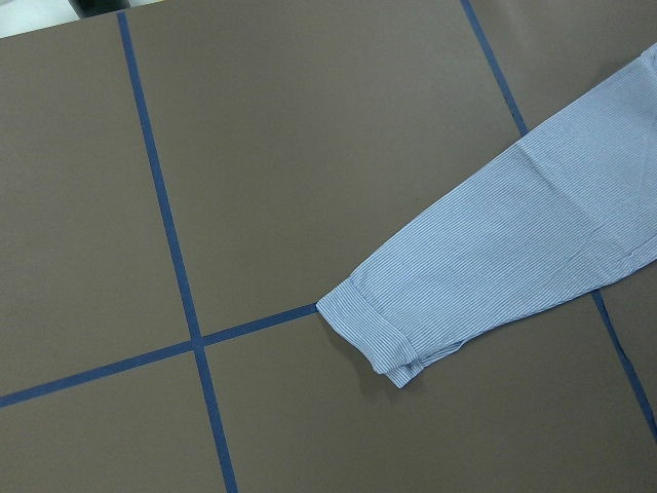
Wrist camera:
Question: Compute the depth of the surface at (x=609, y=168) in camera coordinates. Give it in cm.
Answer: 52.7 cm

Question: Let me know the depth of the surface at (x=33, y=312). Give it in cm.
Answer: 46.5 cm

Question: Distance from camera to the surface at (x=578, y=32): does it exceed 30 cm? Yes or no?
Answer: Yes

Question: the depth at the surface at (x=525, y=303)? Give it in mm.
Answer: 485 mm

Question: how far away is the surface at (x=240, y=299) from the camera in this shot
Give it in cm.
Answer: 47.6 cm

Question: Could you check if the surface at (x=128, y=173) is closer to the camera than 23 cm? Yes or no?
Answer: No

